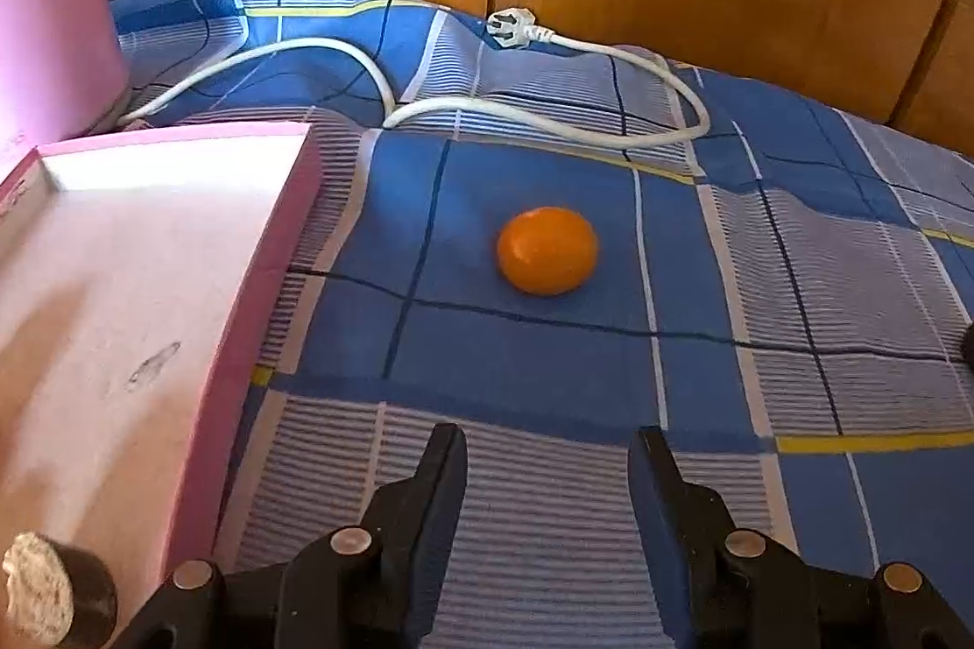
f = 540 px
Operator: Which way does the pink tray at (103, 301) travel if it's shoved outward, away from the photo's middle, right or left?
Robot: left
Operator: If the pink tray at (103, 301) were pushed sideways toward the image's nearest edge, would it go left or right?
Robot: left
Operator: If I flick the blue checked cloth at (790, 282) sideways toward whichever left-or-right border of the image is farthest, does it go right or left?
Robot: left
